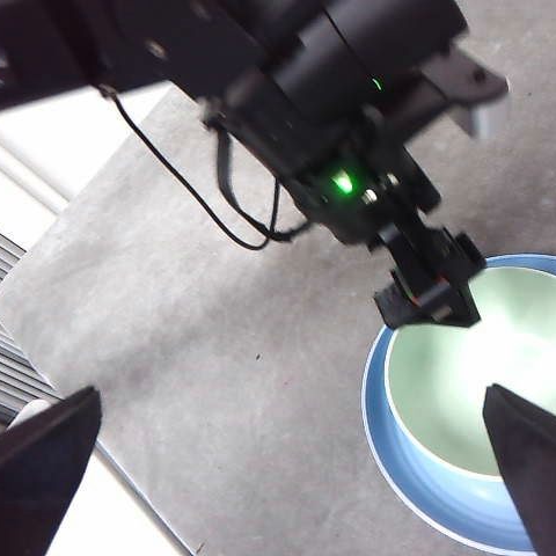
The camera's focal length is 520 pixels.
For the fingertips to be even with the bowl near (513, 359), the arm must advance 218 mm.
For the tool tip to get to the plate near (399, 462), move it 72 mm right, 173 mm down and 180 mm forward.
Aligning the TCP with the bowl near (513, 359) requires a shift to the right.
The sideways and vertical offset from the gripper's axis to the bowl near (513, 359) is 155 mm right and 116 mm down.
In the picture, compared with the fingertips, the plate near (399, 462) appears lower.
